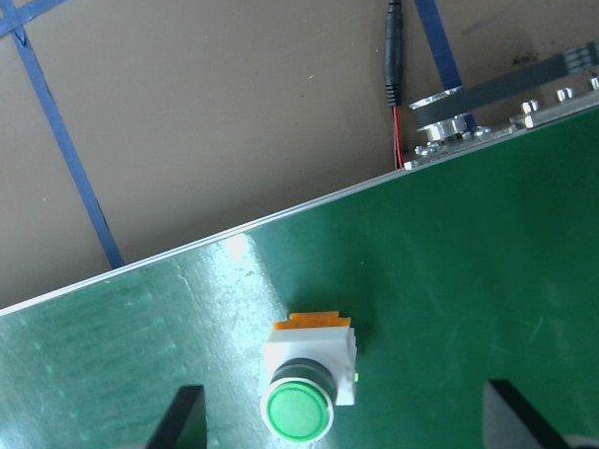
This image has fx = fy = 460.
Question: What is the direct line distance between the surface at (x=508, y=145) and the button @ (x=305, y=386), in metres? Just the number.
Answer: 0.133

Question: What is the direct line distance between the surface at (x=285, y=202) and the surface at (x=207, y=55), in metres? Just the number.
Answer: 0.101

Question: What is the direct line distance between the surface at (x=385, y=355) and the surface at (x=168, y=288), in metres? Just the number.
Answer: 0.117

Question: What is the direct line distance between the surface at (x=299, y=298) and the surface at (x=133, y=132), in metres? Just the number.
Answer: 0.159

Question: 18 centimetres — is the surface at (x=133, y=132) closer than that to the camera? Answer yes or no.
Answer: no

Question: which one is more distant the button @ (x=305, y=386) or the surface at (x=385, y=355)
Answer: surface at (x=385, y=355)

